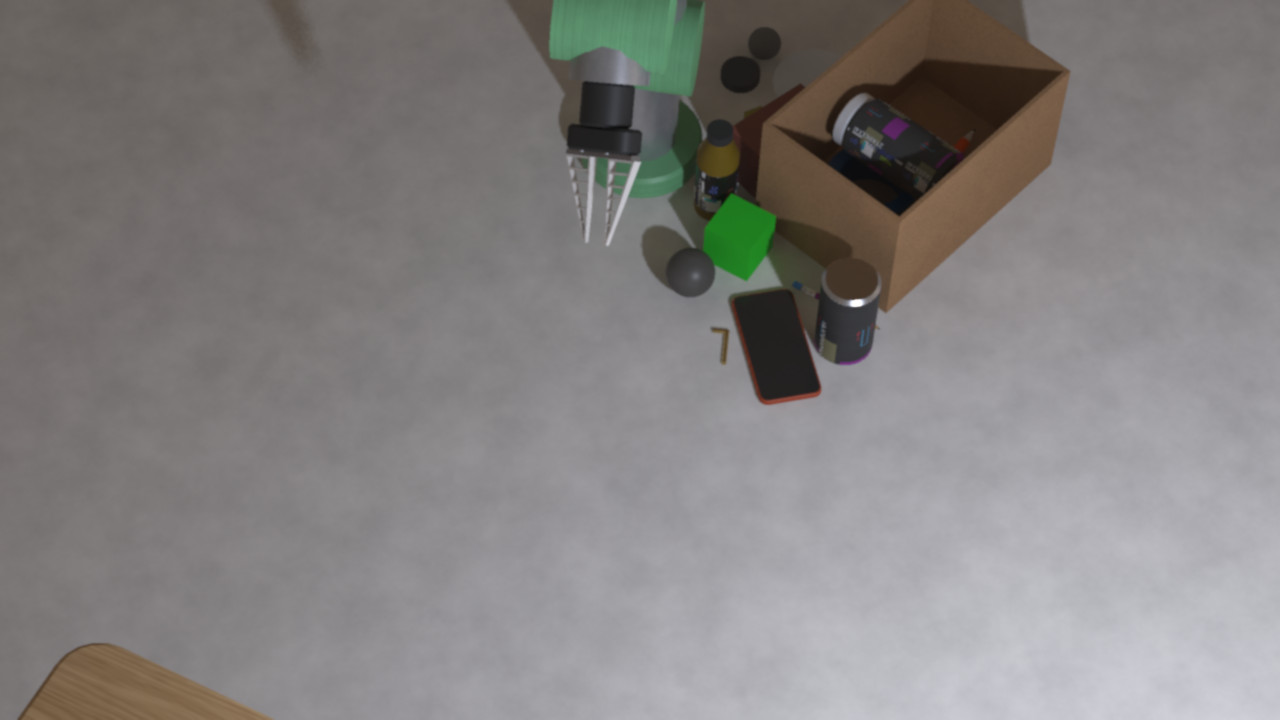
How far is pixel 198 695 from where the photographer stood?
2.865 metres

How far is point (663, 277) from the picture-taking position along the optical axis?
12.182ft

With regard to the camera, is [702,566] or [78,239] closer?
[702,566]

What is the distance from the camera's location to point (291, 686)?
11.140 ft

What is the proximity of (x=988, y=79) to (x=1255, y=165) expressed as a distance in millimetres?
335

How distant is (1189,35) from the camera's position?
394.4cm

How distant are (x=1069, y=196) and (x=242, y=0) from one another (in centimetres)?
102.1

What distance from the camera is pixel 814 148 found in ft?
12.368

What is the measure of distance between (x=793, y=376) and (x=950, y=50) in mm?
466

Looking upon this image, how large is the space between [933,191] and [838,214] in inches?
4.61

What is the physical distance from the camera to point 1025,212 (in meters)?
3.781

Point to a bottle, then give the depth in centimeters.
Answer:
(715,169), 368.2 centimeters

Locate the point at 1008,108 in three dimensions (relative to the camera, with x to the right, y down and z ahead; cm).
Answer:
(43.1, -29.4, 380.5)

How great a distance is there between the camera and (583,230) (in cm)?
339.6

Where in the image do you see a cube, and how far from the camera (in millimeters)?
(739, 237), 3675 millimeters

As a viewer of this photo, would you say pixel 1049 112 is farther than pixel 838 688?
Yes

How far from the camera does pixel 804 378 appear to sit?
11.903 ft

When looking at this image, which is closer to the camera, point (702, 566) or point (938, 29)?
point (702, 566)

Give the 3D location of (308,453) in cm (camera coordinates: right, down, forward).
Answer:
(-36.3, 10.2, 356.2)
